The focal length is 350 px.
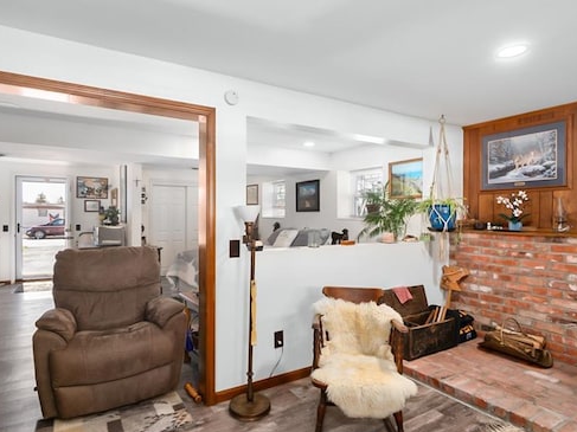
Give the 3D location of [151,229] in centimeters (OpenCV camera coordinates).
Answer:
(-266, 25, 663)

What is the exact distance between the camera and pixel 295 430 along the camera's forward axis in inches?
86.3

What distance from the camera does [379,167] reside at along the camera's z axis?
210 inches

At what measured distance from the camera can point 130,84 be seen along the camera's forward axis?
2.21 metres

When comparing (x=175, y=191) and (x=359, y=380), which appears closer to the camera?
(x=359, y=380)

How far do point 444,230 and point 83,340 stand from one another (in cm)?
318

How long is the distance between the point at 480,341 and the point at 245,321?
2.48 m

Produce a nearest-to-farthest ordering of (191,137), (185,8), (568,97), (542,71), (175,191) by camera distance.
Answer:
(185,8)
(542,71)
(568,97)
(191,137)
(175,191)

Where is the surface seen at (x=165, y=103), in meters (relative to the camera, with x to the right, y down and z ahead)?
(-0.83, -0.76, 2.31)

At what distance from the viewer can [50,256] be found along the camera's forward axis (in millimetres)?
7611

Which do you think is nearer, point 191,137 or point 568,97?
point 568,97

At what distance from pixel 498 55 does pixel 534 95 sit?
40.9 inches

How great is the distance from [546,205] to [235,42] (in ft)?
10.6

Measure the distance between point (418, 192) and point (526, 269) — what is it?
1.57 m

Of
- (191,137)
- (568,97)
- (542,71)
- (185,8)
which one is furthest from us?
(191,137)

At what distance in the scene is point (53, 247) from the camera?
774 cm

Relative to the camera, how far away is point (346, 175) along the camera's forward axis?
5.98 meters

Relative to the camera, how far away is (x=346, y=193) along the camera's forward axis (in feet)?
19.7

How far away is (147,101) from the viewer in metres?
2.25

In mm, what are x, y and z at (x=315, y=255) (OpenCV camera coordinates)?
(227, 331, 2966)

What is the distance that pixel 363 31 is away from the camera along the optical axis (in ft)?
6.37

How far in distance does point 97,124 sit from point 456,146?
4217 mm

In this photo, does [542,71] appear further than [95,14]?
Yes
